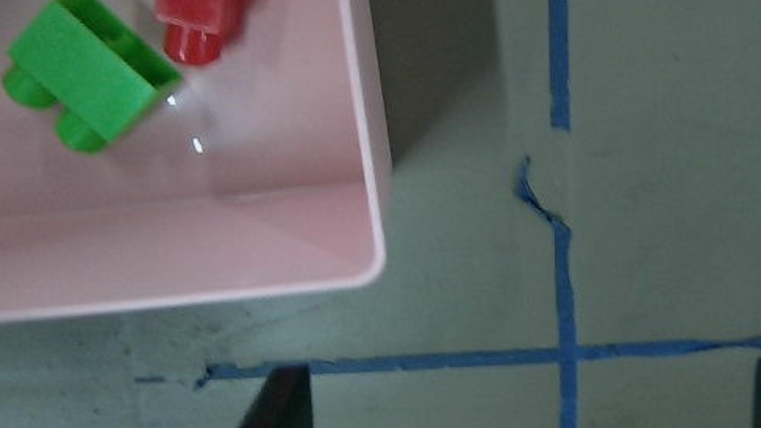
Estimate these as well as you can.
| gripper advance to level with the green block at (77, 58) | 18 cm |
| the green block at (77, 58) lateral displacement | left 20 cm |
| the green block at (77, 58) up/down offset (gripper frame) | up 7 cm |
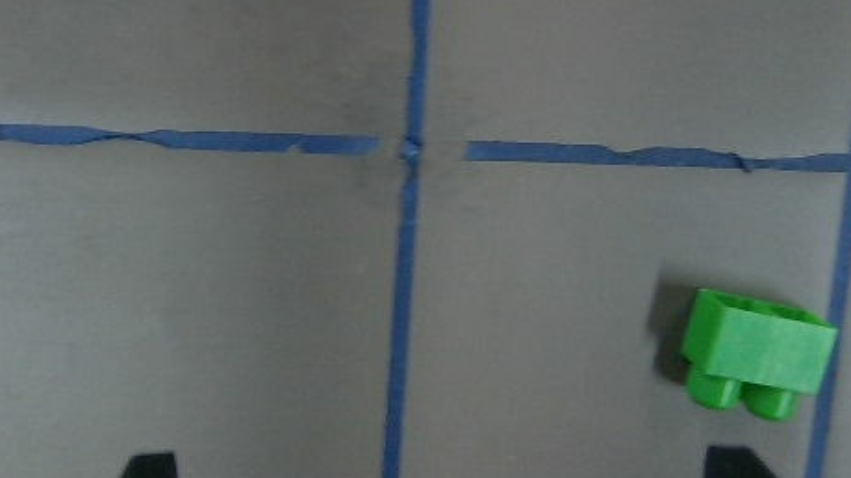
| gripper advance to level with the green block at (759, 352) | 27 cm |
| the green block at (759, 352) lateral displacement | right 19 cm |
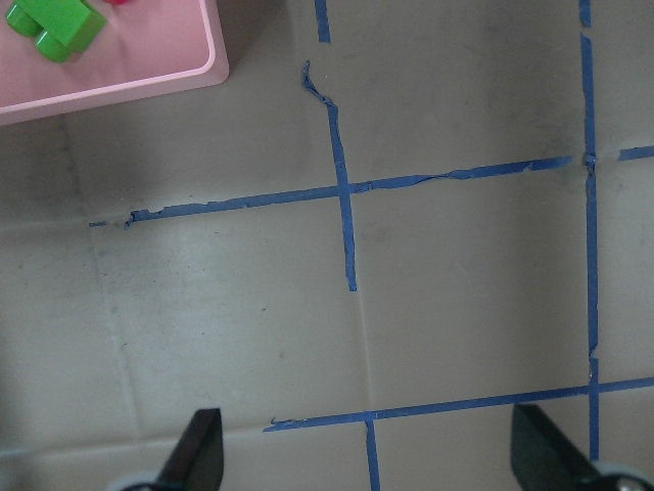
| gripper advance to level with the green block at (66, 26) | 26 cm |
| the green block at (66, 26) lateral displacement | left 23 cm |
